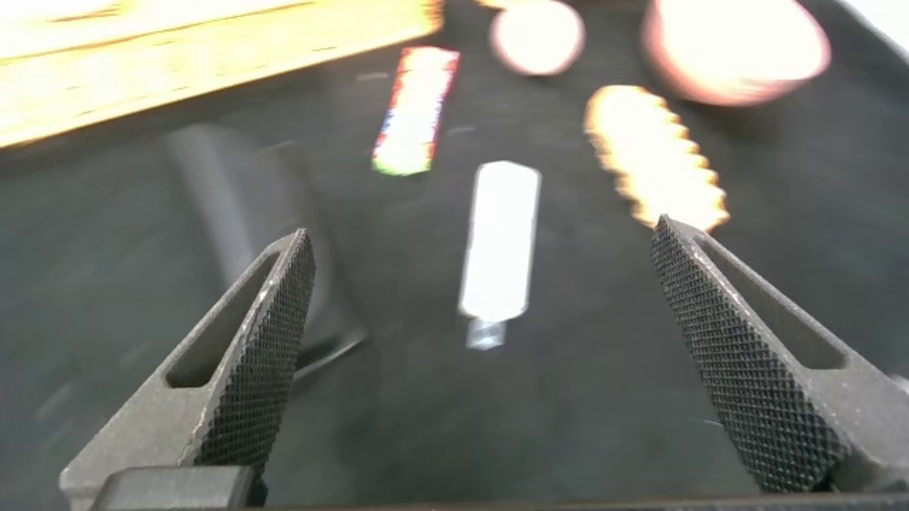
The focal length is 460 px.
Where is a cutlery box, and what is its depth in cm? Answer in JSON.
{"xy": [500, 237], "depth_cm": 33.4}
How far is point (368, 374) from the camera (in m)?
0.278
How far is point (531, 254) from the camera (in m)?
0.344
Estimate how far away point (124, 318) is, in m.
0.265
